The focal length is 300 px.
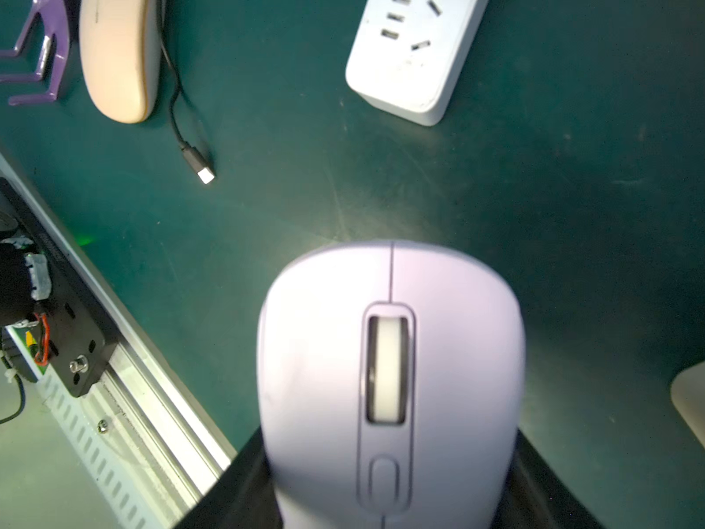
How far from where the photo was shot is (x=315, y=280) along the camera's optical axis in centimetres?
6.6

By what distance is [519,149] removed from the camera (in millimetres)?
126

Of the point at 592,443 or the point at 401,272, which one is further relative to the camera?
the point at 592,443

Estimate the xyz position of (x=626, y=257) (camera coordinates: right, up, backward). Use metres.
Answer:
(0.115, 0.003, -0.114)

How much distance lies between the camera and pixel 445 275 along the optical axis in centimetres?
6.2

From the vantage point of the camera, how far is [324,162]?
166mm

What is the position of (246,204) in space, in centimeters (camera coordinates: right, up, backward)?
(-6.6, 3.5, -19.1)

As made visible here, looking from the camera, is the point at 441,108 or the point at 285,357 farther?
the point at 441,108

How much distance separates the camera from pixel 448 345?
0.060 metres

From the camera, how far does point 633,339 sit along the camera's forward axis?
116mm

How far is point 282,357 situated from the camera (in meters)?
0.066

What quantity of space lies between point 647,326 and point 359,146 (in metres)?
0.152

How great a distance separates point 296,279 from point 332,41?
0.146 metres

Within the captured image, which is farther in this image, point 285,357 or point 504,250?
point 504,250

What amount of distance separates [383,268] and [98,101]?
25.6 centimetres

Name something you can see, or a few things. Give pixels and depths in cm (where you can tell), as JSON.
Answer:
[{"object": "lilac wireless mouse", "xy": [391, 366]}, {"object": "loose USB-C plug", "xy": [206, 175], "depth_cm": 19.7}, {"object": "pink mouse", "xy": [459, 370], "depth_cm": 6.0}]

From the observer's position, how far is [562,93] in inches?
4.62

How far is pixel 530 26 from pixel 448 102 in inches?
1.72
